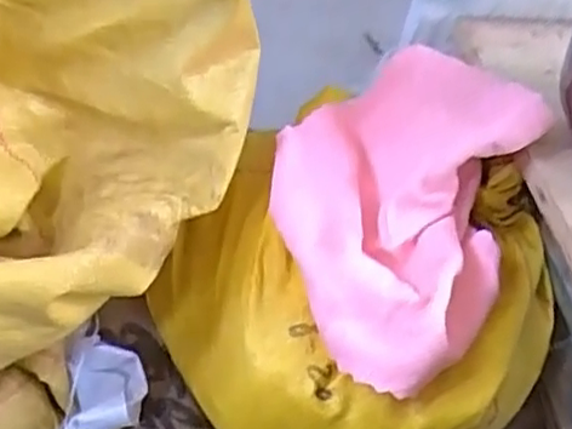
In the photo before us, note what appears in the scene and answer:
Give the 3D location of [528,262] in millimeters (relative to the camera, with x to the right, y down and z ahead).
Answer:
(183, 36, 586)

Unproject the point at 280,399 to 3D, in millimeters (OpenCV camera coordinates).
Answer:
(-3, 114, 485)

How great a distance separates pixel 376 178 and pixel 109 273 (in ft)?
0.720

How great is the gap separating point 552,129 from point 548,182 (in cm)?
4.0

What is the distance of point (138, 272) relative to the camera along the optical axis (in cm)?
45.6

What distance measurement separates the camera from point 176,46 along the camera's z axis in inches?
20.93

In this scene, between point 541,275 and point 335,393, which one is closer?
point 335,393

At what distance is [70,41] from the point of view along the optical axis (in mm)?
513

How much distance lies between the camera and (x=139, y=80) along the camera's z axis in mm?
524

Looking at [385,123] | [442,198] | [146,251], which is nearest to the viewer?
[146,251]

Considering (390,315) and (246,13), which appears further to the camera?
(246,13)

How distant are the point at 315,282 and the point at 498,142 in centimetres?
15.8

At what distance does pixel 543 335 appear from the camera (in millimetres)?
542

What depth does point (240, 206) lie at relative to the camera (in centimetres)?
59.8

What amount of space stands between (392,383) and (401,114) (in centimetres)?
22.8

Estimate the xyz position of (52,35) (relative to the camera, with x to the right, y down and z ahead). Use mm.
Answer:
(-150, -115, 508)

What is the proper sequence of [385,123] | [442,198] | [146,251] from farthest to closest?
[385,123] > [442,198] > [146,251]

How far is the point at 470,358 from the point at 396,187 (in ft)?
0.428

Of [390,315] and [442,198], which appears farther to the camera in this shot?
[442,198]

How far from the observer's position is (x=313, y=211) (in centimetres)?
55.0

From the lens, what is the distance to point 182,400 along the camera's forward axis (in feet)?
1.853

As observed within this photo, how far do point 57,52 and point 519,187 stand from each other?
34.9 centimetres

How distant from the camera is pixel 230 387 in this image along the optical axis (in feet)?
1.666
